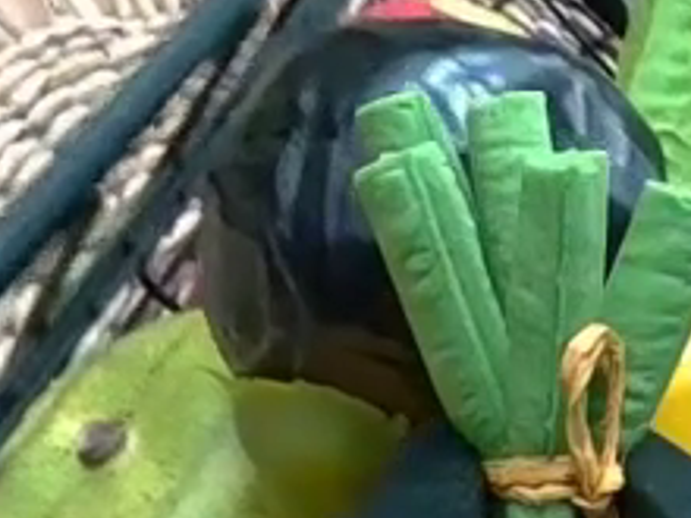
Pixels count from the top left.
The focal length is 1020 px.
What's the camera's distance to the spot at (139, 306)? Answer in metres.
Roughly 0.22 m.

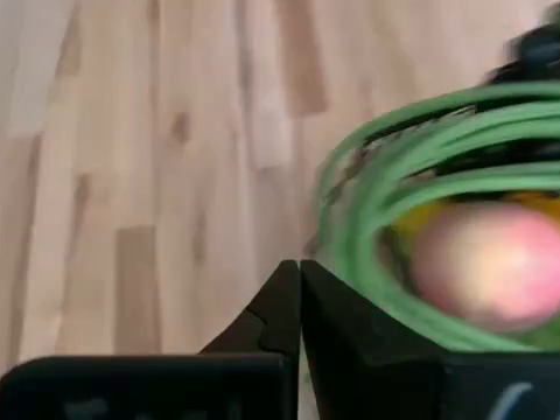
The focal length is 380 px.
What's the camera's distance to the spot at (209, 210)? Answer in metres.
Roughly 0.36 m.

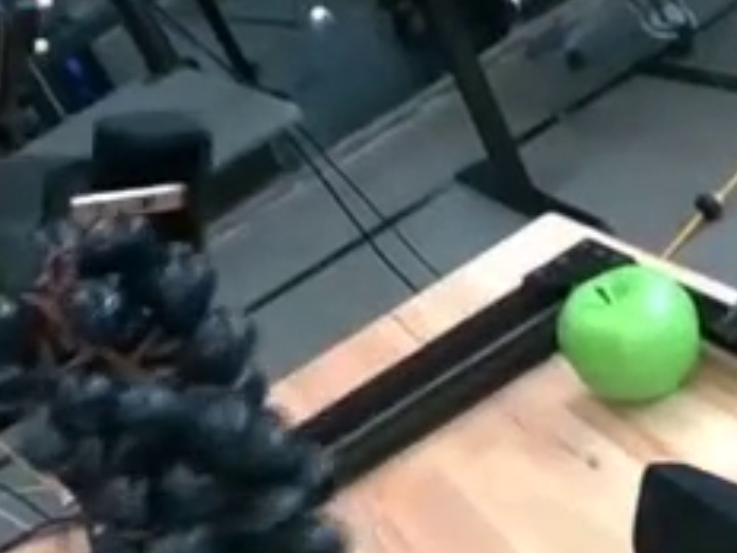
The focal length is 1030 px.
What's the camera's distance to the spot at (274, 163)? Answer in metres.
Roughly 1.06 m.

